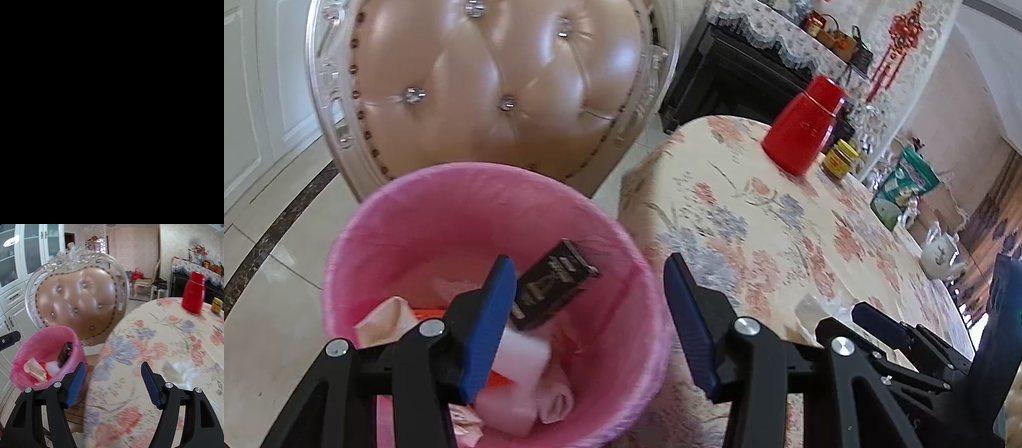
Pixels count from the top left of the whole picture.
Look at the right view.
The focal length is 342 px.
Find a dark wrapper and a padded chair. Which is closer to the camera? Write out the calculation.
Dark wrapper: pixel (556, 285), depth ≈ 27.1 cm
Padded chair: pixel (493, 57), depth ≈ 38.4 cm
Compare the depths: 27.1 < 38.4
Closer to the camera: dark wrapper
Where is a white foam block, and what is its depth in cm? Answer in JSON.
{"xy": [516, 366], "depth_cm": 24.5}
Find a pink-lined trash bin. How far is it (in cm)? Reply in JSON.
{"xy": [493, 201], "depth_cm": 30.1}
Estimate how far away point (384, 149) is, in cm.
39.1
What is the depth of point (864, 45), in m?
2.048
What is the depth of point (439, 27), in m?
0.336
